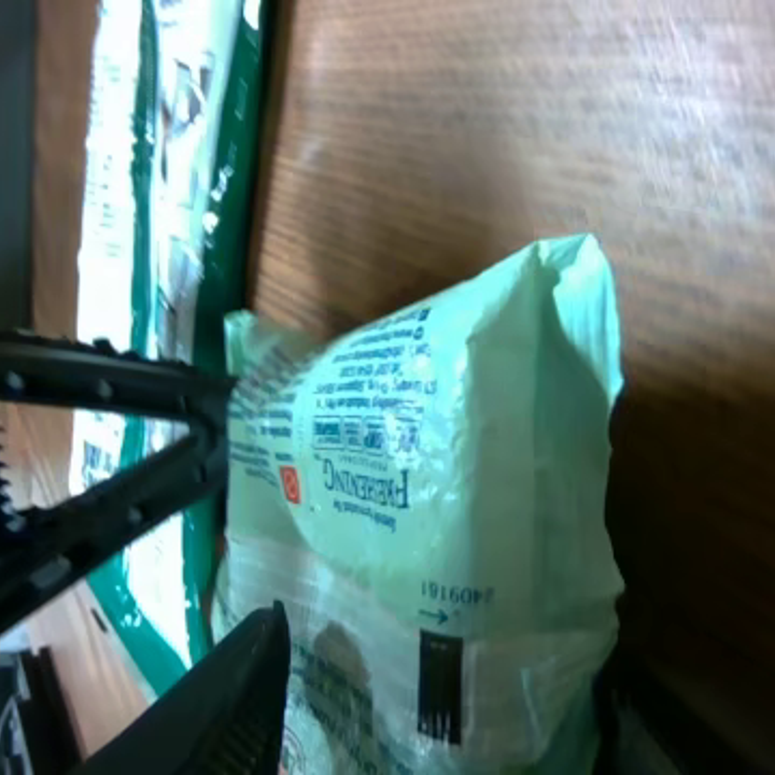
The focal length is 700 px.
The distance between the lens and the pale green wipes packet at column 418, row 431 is 3.1 in.
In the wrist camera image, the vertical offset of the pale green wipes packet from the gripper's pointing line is 1.3 in up.
